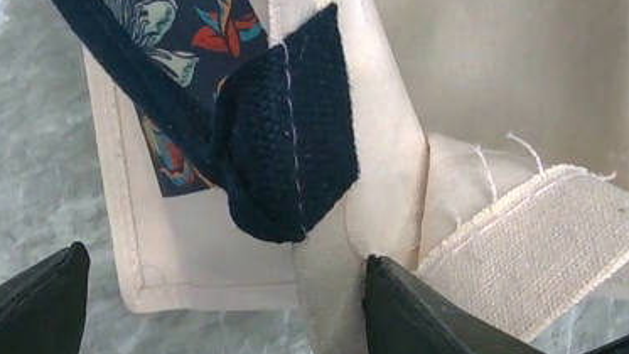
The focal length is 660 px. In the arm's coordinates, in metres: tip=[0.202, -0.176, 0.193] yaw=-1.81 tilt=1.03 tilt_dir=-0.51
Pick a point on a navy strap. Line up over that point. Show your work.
Navy strap: pixel (274, 145)
Where the gripper would land: (82, 253)
Error right in the image ~ -0.006 m (measured parallel to the ground, though from here the point appears right of the landing spot)
Error up in the image ~ 0.022 m
Image right, in the arm's axes = (cos(yaw), sin(yaw)) = (cos(-1.81), sin(-1.81)) = (-0.237, -0.972)
Image up, in the arm's axes = (-sin(yaw), cos(yaw)) = (0.972, -0.237)
Move = error right * image right + error up * image up = -0.006 * (-0.237, -0.972) + 0.022 * (0.972, -0.237) = (0.023, 0.001) m
Goal = tip + move = (0.202, -0.176) + (0.023, 0.001) = (0.225, -0.175) m
Length of the move = sqrt(0.023**2 + 0.001**2) = 0.023 m
Lined up to begin with (within 0.02 m)? 0.023 >= 0.02, so no
